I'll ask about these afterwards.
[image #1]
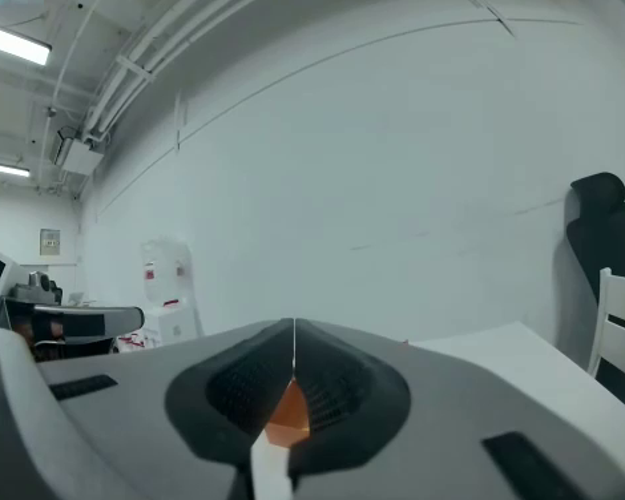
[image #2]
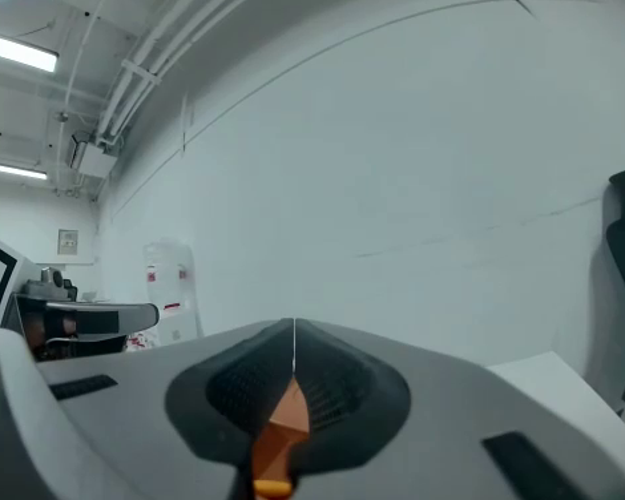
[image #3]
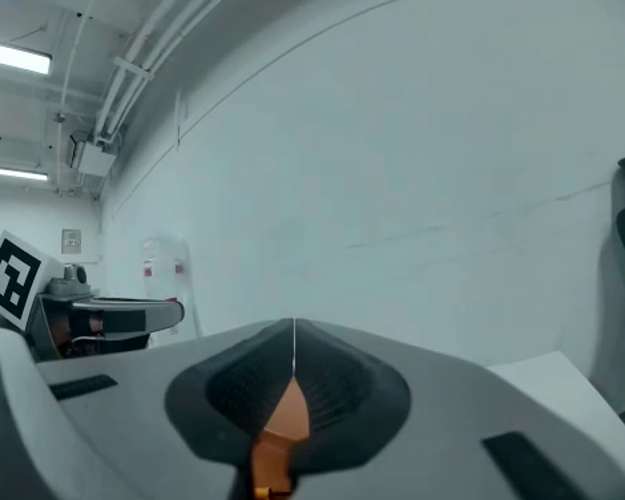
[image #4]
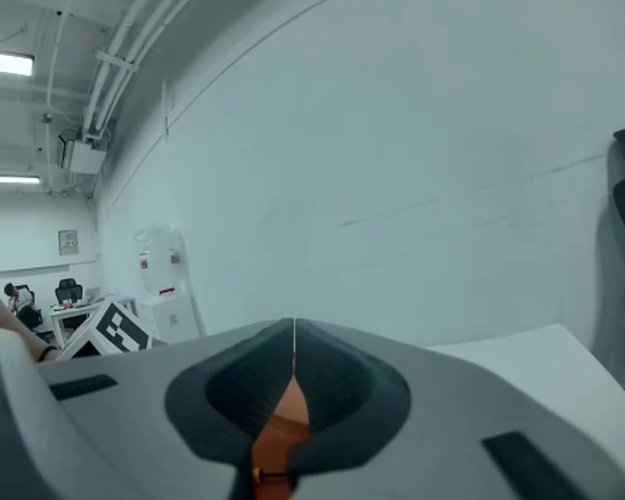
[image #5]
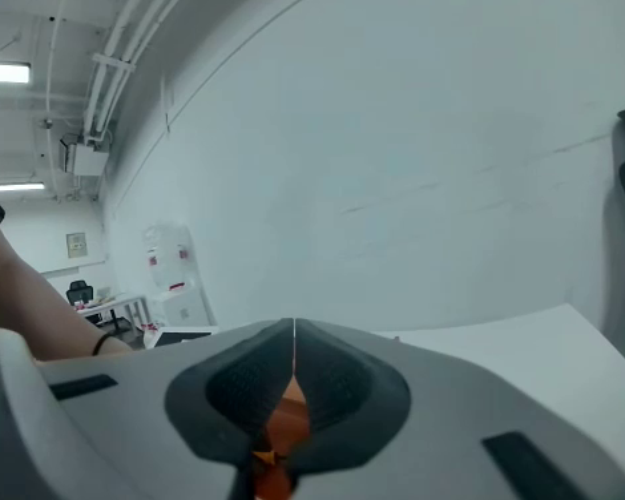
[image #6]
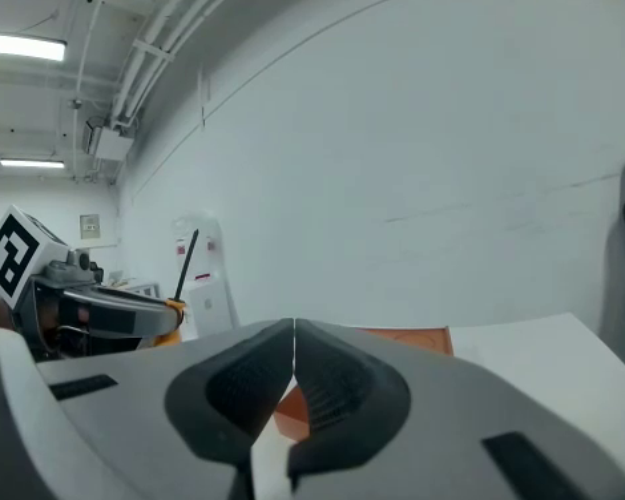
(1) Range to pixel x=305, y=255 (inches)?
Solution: Around 37.2 in
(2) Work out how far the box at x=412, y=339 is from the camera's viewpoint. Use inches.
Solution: Around 14.9 in
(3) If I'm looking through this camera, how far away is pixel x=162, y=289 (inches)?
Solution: Around 76.8 in
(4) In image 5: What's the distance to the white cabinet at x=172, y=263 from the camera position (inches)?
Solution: Around 43.9 in
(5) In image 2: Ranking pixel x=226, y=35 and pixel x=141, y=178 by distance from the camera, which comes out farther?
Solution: Pixel x=141, y=178
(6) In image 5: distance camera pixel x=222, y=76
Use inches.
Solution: Around 32.1 in
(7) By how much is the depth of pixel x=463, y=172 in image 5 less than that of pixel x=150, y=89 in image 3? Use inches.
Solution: 40.8 in
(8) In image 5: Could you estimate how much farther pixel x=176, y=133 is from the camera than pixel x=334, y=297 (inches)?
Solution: Around 13.0 in
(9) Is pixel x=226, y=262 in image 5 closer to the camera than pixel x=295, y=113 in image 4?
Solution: No
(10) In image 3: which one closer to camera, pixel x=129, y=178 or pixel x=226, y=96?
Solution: Pixel x=226, y=96
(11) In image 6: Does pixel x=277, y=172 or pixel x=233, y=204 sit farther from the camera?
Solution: Pixel x=233, y=204
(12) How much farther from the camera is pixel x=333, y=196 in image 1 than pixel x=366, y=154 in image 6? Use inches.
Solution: 5.4 in
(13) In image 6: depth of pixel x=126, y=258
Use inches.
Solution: Around 113.4 in
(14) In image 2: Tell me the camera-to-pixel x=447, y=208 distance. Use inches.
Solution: Around 23.7 in
